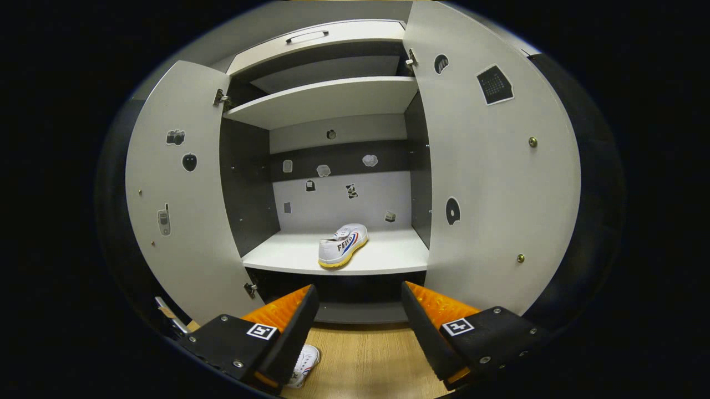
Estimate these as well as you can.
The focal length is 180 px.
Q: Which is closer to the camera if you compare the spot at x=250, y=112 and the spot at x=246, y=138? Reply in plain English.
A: The closer one is the spot at x=250, y=112.
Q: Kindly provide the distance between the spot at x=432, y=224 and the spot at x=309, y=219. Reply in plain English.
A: Around 45.7 centimeters.
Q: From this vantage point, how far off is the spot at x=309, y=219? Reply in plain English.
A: Approximately 64.4 centimeters.
